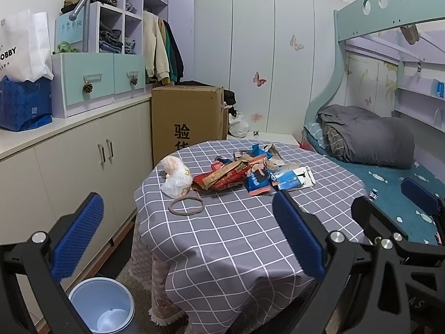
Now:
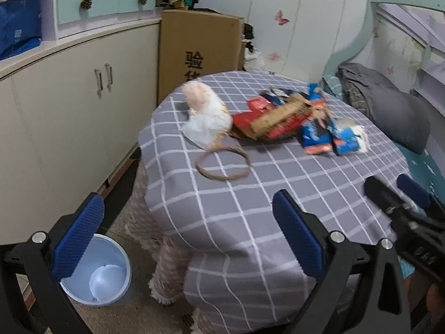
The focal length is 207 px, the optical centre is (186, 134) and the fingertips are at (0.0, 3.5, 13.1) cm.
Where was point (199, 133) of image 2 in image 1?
[171, 189]
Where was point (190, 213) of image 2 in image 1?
[163, 234]
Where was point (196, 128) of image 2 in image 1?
[169, 186]
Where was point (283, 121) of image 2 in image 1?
[225, 176]
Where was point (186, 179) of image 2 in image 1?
[161, 215]
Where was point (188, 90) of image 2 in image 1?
[165, 162]
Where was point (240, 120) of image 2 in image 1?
[199, 179]
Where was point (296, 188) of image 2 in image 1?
[236, 217]
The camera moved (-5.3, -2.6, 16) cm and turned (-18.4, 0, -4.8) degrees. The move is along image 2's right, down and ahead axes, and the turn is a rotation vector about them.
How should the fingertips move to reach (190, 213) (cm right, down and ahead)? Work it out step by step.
In image 1: (163, 234)
Lens distortion: too large to triangulate
Depth ≈ 20.0 cm
Right of the camera ≈ 0.4 cm
Down from the camera ≈ 8.0 cm
Offset = (right, down, depth) - fingertips = (0.4, 8.0, 20.0) - (0.0, 3.5, 13.1) = (0.4, 4.5, 6.9) cm
Between the fingers? no
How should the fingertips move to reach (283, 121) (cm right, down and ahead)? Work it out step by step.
In image 1: (225, 176)
Lens distortion: too large to triangulate
Depth ≈ 25.6 cm
Right of the camera ≈ 13.1 cm
Down from the camera ≈ -1.8 cm
Offset = (right, down, depth) - fingertips = (13.1, -1.8, 25.6) - (0.0, 3.5, 13.1) = (13.1, -5.3, 12.5) cm
Between the fingers? no
